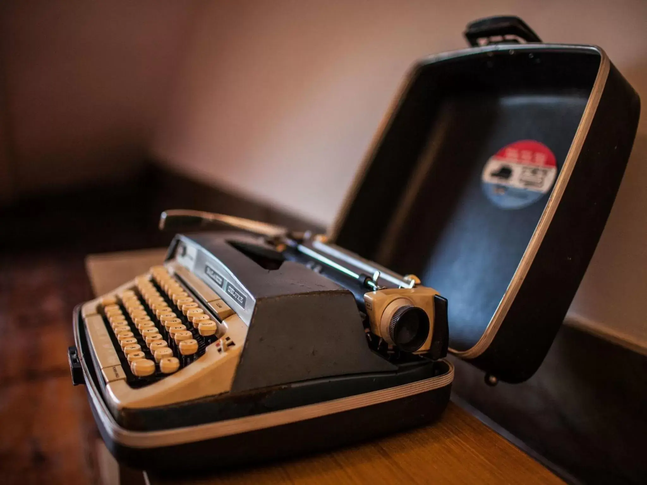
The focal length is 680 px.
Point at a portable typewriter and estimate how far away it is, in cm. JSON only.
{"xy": [353, 319], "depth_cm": 57.3}
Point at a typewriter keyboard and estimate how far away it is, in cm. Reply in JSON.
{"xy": [160, 327], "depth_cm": 61.8}
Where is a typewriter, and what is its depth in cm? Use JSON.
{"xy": [258, 347], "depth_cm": 53.6}
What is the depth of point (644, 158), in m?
0.668
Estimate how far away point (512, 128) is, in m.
0.772
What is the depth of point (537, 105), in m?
0.749
